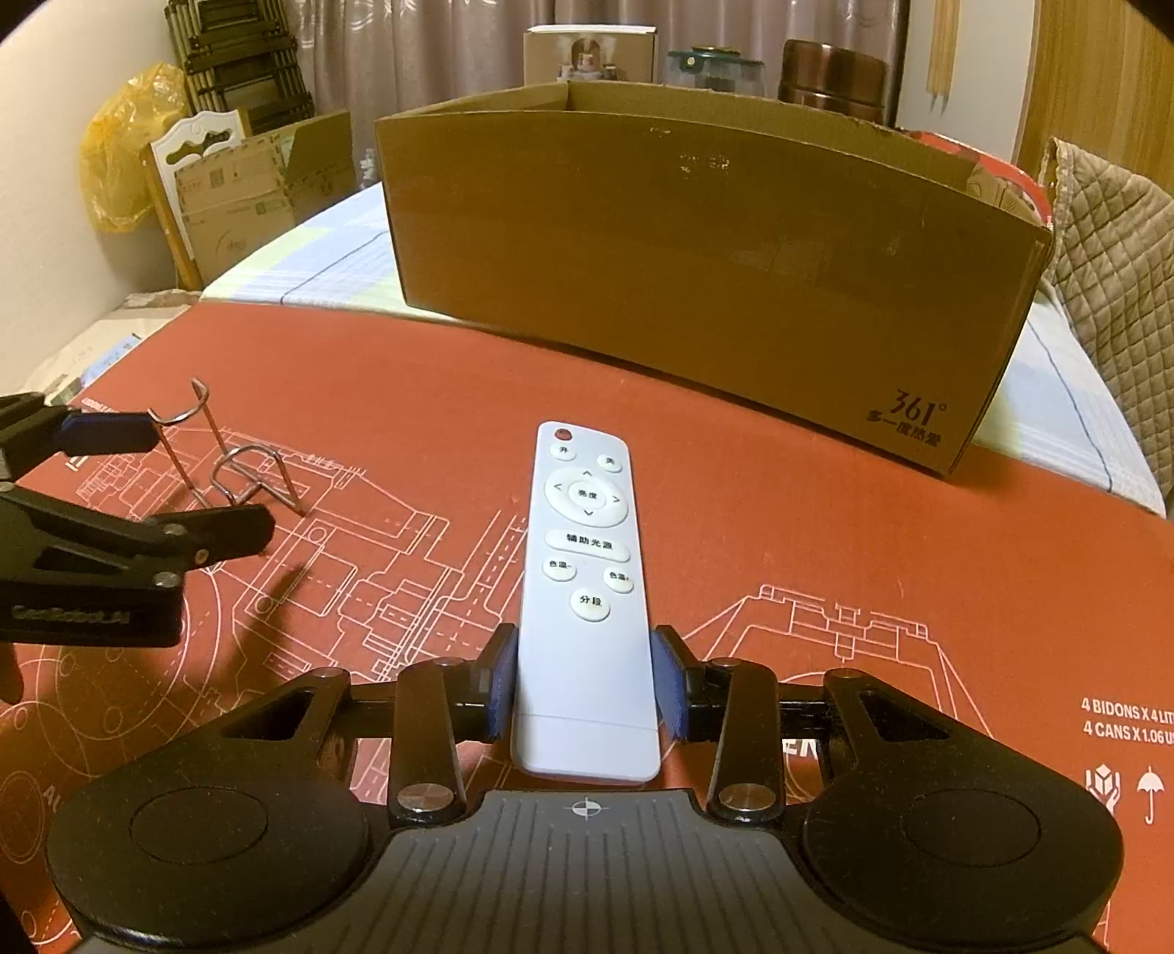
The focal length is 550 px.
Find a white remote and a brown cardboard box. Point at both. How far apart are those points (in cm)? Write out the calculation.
White remote: pixel (585, 704), depth: about 12.5 cm
Brown cardboard box: pixel (829, 269), depth: about 18.7 cm
Offset in the image plane: about 17.1 cm
Depth offset = 18.7 - 12.5 = 6.2 cm
Straight-line distance = sqrt(offset in the image plane^2 + depth offset^2) = sqrt(17.1^2 + 6.2^2) = 18.2 cm
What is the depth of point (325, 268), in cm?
38.6
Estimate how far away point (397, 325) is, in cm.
31.5
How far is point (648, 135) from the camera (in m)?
0.182
